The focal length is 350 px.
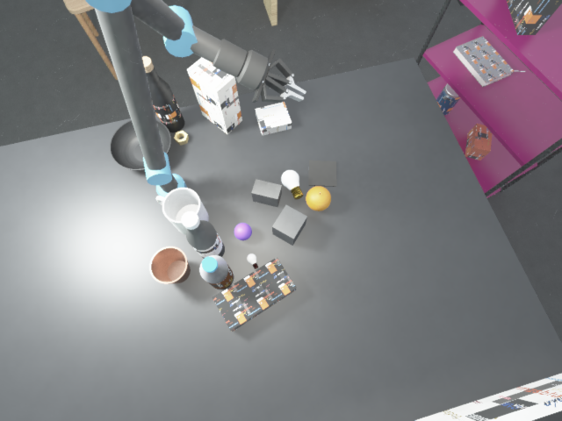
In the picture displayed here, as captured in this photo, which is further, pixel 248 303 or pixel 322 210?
pixel 322 210

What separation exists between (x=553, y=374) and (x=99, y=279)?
3.422ft

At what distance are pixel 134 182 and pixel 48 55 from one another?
1.767m

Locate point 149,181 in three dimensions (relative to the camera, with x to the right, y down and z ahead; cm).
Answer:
(-29.1, -6.5, 76.7)

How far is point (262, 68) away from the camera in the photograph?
0.626 metres

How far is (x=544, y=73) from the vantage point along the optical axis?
1017 millimetres

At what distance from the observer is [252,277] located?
785 mm

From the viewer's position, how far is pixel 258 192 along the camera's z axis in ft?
2.762

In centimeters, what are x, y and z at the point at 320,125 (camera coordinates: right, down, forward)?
(11.0, -23.8, 97.4)

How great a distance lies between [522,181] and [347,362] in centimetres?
158.8

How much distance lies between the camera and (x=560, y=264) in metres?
1.643

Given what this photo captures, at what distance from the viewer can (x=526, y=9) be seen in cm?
102.8

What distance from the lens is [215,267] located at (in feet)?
2.211

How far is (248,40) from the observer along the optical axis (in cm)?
212.5

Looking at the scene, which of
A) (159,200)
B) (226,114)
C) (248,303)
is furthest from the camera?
(226,114)

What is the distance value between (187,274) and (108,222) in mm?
261

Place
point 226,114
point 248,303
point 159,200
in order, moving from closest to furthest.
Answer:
1. point 248,303
2. point 159,200
3. point 226,114

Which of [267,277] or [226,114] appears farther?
[226,114]

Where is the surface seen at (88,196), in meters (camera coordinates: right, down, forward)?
(-0.499, -0.038, 0.897)

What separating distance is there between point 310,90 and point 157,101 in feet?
1.422

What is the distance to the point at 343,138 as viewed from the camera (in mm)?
960

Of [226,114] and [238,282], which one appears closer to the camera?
[238,282]

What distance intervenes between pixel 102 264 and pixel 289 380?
0.514 m
